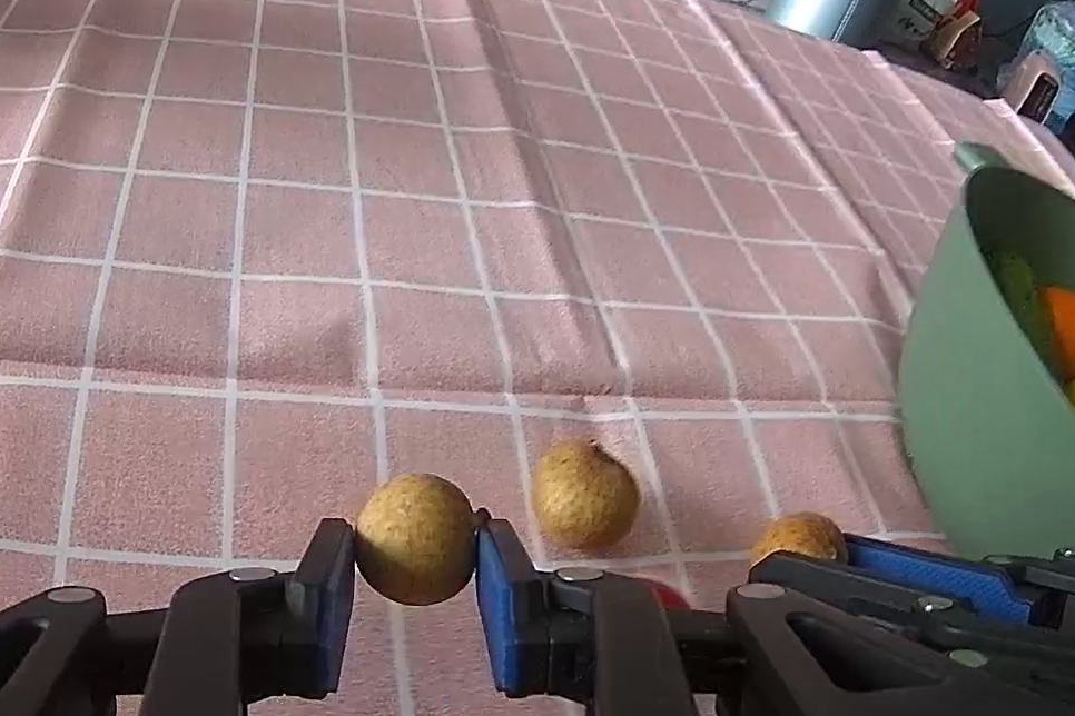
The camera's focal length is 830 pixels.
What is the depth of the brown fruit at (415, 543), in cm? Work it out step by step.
Actual size ≈ 2.3 cm
Edges: (415, 474), (415, 605)
Size in the image = 605 - 474 = 131 px
Depth = focal length * actual size / size in the image = 830 * 2.3 / 131 = 14.6 cm
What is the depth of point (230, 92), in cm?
30.0
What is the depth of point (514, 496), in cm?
21.0
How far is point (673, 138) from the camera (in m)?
0.36
